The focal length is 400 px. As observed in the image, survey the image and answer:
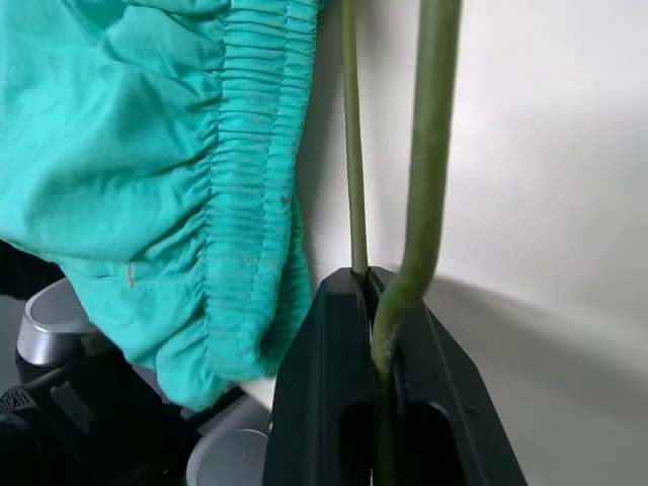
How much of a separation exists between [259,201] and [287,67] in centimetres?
3.3

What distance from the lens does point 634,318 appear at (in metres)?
0.087

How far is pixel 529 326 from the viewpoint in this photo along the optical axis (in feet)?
0.313

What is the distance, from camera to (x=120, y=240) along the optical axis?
10.6cm

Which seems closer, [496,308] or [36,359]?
[496,308]

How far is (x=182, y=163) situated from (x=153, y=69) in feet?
0.080

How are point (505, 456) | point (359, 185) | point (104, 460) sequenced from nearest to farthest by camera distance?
point (505, 456), point (359, 185), point (104, 460)

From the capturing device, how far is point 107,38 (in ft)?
0.345

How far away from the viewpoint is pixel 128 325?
11.4cm

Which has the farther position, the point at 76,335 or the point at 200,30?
the point at 76,335

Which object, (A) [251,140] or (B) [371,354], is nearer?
(B) [371,354]

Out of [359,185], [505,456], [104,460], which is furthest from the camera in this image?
[104,460]

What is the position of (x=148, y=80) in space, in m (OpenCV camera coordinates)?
(-0.043, -0.041, 0.099)

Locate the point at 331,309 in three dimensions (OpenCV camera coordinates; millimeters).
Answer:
(2, 12, 71)

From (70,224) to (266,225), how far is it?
5.9 cm

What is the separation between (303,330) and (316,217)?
0.049 metres

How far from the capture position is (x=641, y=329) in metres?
0.087

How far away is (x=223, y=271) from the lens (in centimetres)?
10.1

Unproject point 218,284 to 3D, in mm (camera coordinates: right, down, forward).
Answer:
(-26, 10, 101)

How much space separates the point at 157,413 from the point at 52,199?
24.8 cm

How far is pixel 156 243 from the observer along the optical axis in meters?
0.105

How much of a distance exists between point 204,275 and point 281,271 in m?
0.020

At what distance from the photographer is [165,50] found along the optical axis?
98mm
